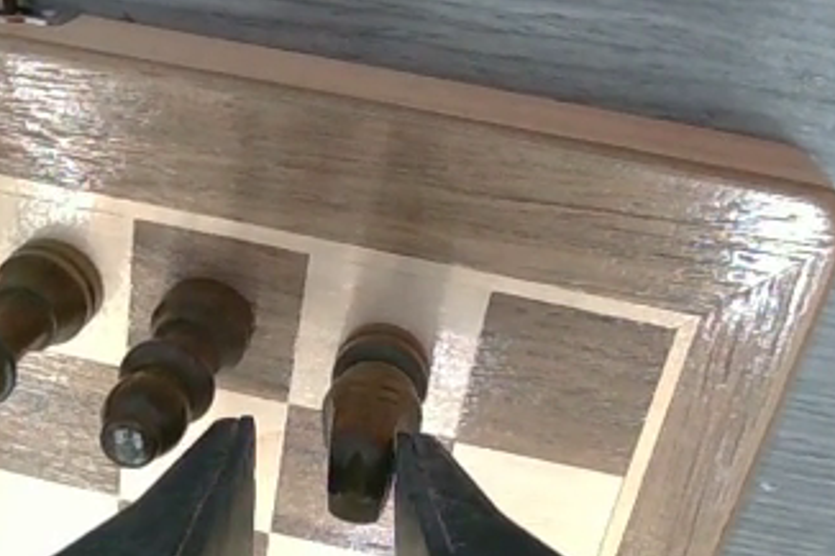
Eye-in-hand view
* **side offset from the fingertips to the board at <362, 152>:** right by 0.6 cm
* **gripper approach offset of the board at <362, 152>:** 4.0 cm
